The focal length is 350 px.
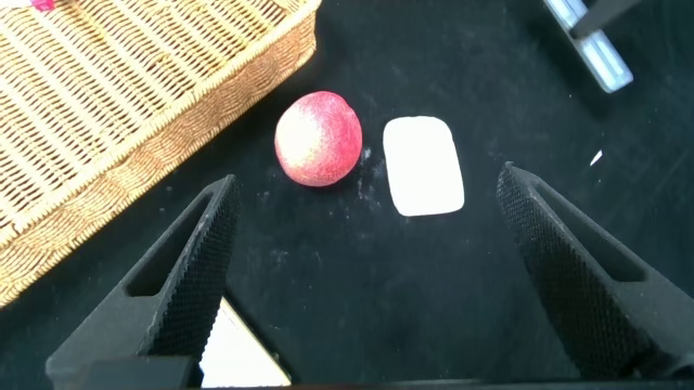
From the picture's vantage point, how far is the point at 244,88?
0.917ft

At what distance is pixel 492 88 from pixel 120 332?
36.6cm

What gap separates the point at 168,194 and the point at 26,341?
14.0cm

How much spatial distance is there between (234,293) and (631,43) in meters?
0.488

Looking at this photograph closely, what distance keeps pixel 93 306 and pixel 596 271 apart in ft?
1.013

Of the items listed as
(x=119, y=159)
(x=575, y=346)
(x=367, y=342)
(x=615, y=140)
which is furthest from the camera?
(x=615, y=140)

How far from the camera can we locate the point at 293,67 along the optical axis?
0.320 meters

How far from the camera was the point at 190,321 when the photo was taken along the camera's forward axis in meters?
0.084

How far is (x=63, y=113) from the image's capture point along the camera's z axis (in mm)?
284

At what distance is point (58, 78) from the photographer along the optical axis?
0.953ft

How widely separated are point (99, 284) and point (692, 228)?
0.533 m

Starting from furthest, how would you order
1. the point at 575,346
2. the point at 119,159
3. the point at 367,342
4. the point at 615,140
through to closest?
the point at 615,140
the point at 367,342
the point at 119,159
the point at 575,346

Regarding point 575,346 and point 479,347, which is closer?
point 575,346

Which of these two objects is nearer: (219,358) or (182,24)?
(219,358)

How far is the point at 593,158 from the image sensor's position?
34.5cm

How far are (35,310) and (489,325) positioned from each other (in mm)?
351

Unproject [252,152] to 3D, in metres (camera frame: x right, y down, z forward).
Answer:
(-0.076, -0.036, 0.303)

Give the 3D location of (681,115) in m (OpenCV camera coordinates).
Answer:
(0.365, -0.084, 0.371)

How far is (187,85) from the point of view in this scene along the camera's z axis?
0.994 feet

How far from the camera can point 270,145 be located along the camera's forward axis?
307mm

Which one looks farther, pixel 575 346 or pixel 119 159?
pixel 119 159

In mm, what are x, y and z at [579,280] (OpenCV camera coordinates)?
(55, 20, 80)

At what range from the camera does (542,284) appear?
0.096 m
